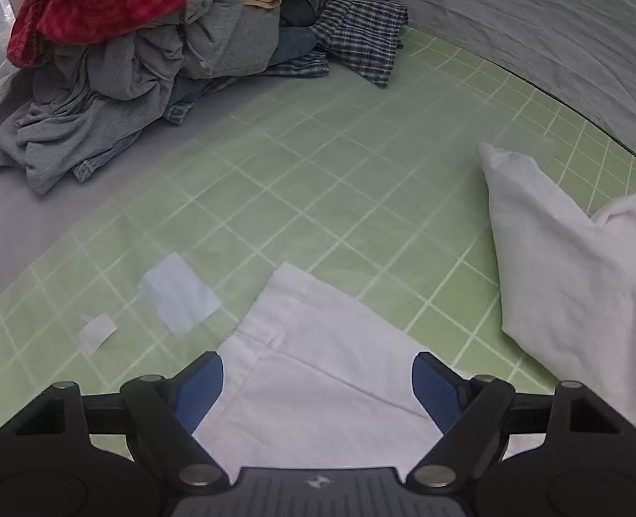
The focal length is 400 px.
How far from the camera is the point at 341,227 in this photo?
0.30 metres

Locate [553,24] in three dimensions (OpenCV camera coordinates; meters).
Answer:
(0.307, -0.308, 0.388)

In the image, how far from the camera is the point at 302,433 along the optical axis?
220mm

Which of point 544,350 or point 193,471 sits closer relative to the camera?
point 193,471

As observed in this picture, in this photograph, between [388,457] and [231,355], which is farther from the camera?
[231,355]

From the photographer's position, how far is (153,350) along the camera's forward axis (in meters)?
0.24

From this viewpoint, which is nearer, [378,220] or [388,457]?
[388,457]

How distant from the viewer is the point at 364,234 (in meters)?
0.30

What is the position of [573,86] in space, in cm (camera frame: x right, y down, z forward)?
(33.3, -22.7, 40.8)

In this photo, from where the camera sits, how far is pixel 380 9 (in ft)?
1.39

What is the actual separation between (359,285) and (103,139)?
10.71 inches

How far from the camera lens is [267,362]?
244 millimetres

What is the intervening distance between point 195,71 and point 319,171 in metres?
0.16

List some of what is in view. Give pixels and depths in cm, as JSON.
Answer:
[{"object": "green gridded cutting mat", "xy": [318, 198], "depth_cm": 31.8}]

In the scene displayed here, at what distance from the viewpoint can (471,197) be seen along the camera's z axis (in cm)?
32.5

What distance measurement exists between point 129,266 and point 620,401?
36.9cm

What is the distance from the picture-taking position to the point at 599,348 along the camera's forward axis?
0.21 metres

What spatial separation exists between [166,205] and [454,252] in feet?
0.77
